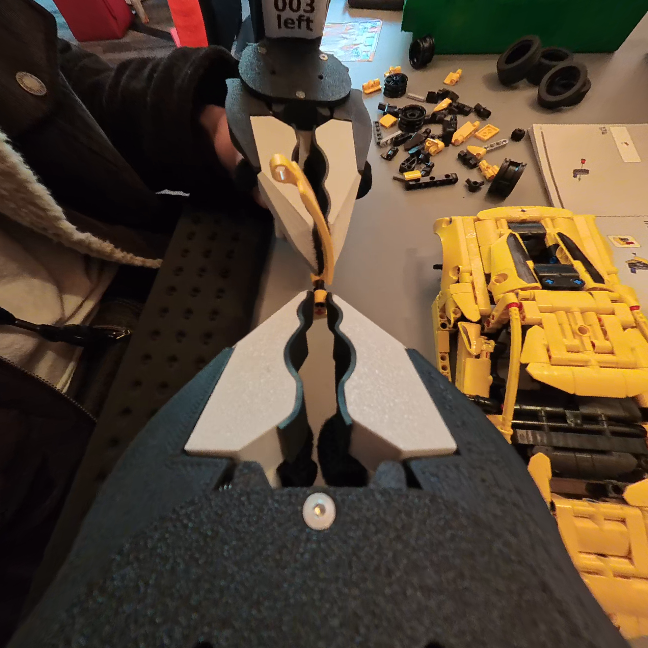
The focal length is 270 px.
depth to pixel (525, 269): 6.9 inches
viewer distance to the booklet near (589, 164): 11.1 inches
pixel (493, 99) camera depth: 13.6 inches
spatial distance pixel (455, 247) to pixel (525, 269): 2.0 inches
